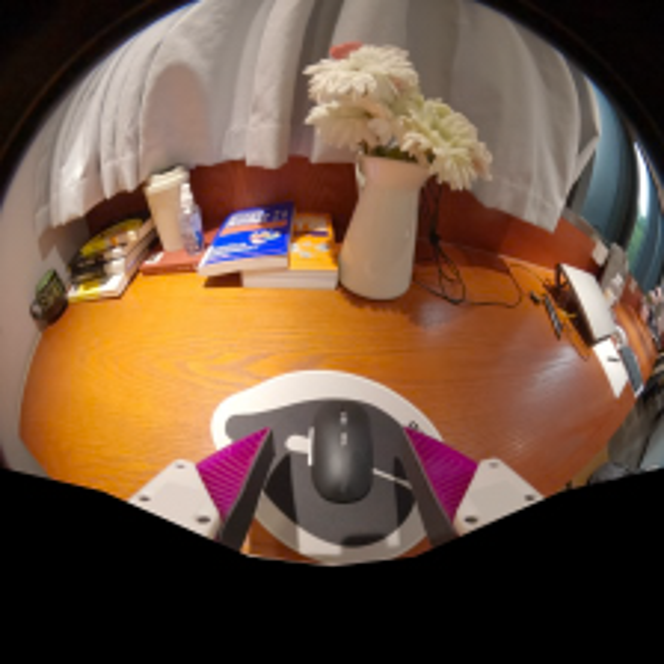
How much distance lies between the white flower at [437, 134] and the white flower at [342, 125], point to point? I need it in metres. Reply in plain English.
They're about 0.106 m apart.
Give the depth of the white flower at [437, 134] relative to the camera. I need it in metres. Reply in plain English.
It's 0.180 m away.
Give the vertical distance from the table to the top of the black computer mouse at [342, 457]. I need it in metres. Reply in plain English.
It reaches 0.035 m.
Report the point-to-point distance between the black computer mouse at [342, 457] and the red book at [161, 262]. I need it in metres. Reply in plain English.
Roughly 0.452 m in a straight line.
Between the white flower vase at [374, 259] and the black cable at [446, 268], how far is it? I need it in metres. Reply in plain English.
0.226 m or so.
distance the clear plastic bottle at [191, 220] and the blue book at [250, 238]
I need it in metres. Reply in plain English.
approx 0.113 m
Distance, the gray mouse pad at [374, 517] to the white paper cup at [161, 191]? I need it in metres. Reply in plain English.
Around 0.543 m, point to point.
